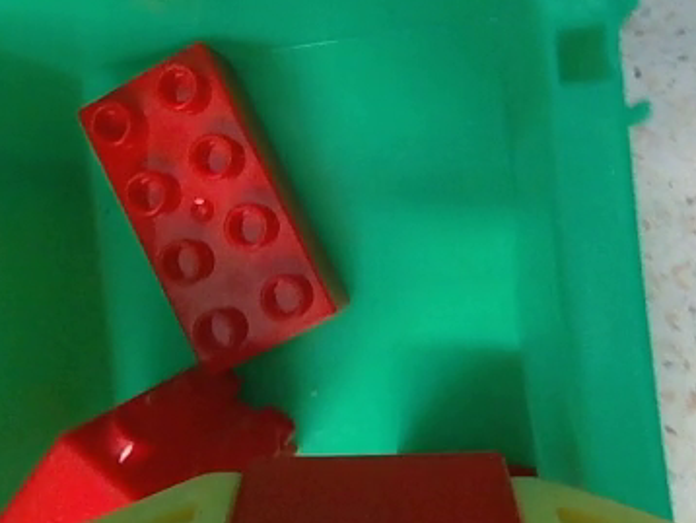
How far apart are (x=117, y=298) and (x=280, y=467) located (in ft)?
0.36

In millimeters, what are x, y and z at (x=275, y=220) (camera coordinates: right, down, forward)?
(-15, -8, 156)

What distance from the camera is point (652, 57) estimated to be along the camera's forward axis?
162 mm

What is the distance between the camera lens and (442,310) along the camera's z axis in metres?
0.17

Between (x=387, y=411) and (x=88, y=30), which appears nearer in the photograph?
(x=88, y=30)

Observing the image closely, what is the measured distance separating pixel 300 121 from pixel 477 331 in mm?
62

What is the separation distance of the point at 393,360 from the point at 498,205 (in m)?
0.04

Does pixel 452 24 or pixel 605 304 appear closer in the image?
pixel 605 304

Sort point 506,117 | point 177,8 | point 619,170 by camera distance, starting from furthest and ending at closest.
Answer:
point 506,117, point 177,8, point 619,170

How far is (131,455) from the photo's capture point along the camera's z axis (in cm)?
12.3

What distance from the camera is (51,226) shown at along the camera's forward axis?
164mm

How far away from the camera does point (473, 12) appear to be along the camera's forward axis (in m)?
0.16

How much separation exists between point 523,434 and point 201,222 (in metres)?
0.08

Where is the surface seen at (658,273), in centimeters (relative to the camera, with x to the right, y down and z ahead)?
(6.8, 0.3, 16.5)

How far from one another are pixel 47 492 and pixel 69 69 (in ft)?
0.30

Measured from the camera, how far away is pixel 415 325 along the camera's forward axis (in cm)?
17.2

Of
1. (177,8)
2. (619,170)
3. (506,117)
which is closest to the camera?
(619,170)

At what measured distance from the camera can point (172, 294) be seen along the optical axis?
16.1 centimetres

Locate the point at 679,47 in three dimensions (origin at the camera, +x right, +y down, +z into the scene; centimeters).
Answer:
(7.2, -4.6, 16.1)

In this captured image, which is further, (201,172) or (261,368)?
(261,368)

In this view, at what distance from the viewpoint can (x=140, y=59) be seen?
16.7 centimetres

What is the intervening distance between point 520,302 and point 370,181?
0.04 meters

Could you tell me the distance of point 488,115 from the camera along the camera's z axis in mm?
166
